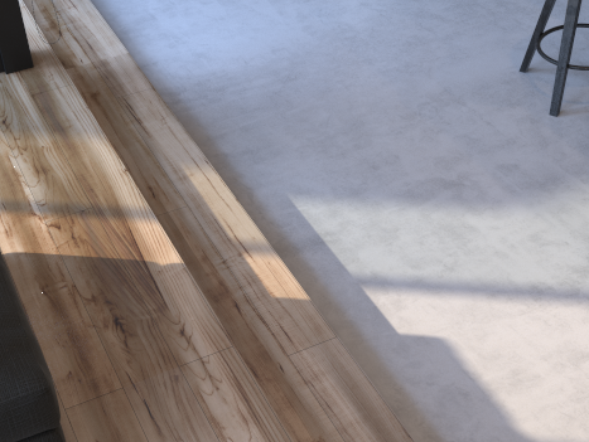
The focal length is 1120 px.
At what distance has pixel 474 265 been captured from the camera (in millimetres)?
3285

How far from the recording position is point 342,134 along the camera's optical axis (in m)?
3.91

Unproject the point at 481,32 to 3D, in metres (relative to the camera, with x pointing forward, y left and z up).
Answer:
(4.44, -0.75, 0.76)

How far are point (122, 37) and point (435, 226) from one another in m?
1.81

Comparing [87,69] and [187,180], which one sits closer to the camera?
[187,180]

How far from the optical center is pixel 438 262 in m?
3.31

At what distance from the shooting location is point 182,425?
8.57 ft

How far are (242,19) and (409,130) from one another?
3.70ft

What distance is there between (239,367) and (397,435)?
41 centimetres

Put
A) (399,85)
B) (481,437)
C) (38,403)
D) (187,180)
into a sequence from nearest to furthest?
1. (38,403)
2. (481,437)
3. (187,180)
4. (399,85)

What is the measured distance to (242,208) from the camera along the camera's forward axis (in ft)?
11.3

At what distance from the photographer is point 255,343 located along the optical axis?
295 cm

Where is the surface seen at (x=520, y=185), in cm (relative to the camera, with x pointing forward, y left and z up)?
(358, -73, 11)

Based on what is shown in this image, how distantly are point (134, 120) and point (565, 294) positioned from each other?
1613mm

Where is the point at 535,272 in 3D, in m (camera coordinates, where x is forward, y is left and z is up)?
(3.24, -0.70, -0.15)

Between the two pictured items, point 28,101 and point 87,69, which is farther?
point 87,69

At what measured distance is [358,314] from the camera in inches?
124

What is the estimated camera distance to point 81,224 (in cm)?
326

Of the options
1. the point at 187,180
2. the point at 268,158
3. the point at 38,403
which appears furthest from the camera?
the point at 268,158

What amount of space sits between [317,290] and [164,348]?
59cm

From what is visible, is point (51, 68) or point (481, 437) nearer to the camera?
point (481, 437)

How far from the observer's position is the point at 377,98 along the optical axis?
13.4 ft

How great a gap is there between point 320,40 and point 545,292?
1719mm
